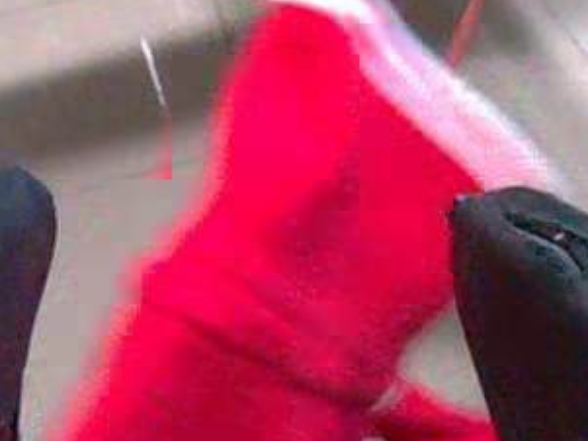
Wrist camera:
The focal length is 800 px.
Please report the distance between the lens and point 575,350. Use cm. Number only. 7.7
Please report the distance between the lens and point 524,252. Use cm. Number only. 8.5
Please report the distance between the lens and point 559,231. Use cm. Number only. 8.4
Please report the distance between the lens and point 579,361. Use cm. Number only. 7.6
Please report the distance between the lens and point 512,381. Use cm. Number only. 9.1
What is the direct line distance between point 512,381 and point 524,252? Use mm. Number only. 15
